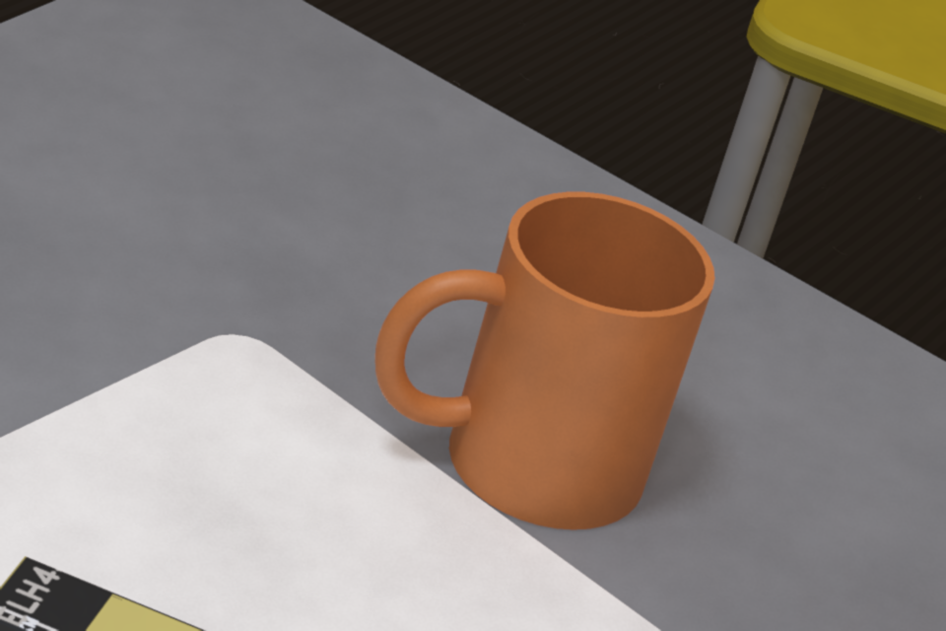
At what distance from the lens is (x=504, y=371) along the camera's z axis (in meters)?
0.85

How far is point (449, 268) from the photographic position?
0.98 metres

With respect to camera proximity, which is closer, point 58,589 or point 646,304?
point 58,589

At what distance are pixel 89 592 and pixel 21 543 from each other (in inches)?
5.01

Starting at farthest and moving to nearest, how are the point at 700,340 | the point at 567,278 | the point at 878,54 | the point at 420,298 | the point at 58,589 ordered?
1. the point at 878,54
2. the point at 700,340
3. the point at 567,278
4. the point at 420,298
5. the point at 58,589

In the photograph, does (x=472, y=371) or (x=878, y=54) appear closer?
(x=472, y=371)

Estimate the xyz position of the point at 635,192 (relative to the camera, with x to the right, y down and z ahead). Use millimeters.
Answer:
(66, -50, 1054)

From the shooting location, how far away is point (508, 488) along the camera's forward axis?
2.829 ft

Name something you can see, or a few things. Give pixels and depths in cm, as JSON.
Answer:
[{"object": "mug", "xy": [563, 357], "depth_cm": 82.8}]

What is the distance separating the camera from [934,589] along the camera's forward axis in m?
0.89

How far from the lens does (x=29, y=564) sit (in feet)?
2.25

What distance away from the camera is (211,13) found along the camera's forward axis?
1095 mm

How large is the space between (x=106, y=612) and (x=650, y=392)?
0.23 metres

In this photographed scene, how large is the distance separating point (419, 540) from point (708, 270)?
0.13 m

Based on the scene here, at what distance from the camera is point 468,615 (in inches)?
32.37

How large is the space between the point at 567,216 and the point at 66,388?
17.9 cm

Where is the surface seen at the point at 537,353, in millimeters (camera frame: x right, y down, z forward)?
(21, 12, 832)

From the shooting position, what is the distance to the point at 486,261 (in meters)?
0.99
